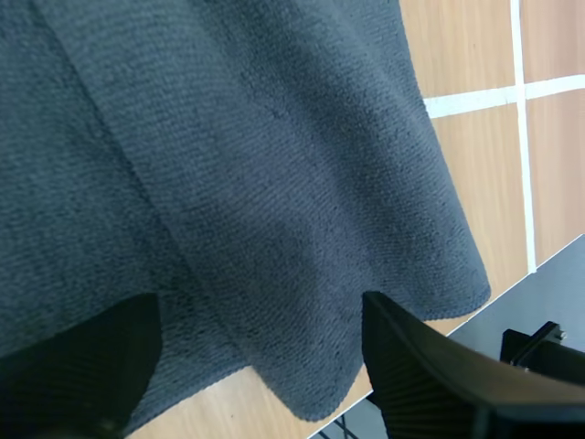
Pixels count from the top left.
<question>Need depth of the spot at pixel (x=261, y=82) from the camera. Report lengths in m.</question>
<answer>0.132 m.</answer>
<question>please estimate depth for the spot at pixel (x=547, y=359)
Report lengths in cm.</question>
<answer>30.6 cm.</answer>
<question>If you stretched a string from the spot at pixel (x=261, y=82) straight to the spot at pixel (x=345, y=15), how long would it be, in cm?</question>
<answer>5.0 cm.</answer>
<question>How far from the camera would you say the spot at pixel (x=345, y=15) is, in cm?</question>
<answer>14.6 cm.</answer>
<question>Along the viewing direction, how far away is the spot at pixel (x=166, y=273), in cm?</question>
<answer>12.6 cm.</answer>
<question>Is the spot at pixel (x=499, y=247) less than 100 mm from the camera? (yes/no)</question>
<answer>No.</answer>
